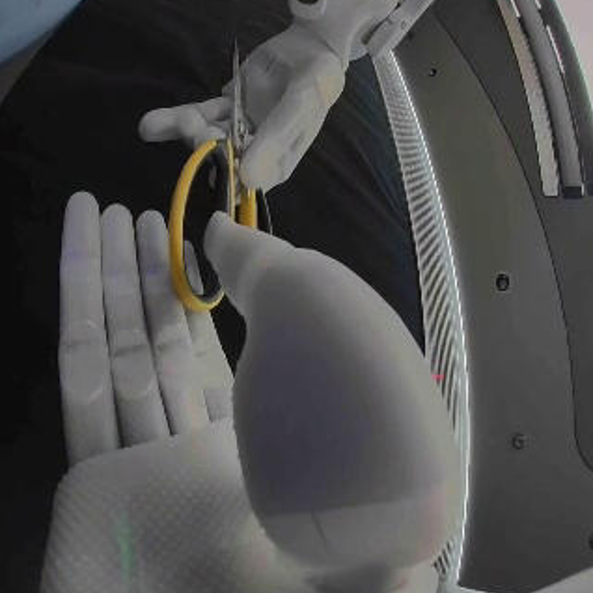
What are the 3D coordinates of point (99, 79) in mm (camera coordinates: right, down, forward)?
(-550, -519, 478)

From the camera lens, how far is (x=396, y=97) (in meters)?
1.776

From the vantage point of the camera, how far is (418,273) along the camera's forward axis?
57.68 inches

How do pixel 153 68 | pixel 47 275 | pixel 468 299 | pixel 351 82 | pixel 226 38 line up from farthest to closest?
pixel 351 82 → pixel 468 299 → pixel 226 38 → pixel 153 68 → pixel 47 275

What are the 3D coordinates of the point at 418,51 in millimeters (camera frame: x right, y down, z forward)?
(1110, -1664, 1663)

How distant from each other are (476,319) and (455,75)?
140.2cm

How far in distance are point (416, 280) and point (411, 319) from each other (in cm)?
25.7

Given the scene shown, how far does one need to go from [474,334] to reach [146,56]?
68.49 inches

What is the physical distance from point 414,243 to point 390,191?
0.304 metres

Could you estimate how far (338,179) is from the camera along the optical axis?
1.149 metres

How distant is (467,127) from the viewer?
4.333 ft

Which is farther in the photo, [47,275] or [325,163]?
[325,163]

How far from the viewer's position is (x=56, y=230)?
0.377 metres

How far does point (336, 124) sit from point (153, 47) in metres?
0.964

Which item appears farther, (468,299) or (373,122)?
(373,122)

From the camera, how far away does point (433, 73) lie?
5.064 ft

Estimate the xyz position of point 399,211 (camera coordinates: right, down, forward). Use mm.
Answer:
(671, -431, 1526)

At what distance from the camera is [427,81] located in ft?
5.174

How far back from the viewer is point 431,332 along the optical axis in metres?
1.326

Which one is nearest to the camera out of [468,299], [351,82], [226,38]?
[226,38]

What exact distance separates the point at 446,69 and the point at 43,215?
2374 millimetres

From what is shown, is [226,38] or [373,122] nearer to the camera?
[226,38]

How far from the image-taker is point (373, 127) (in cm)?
159.9
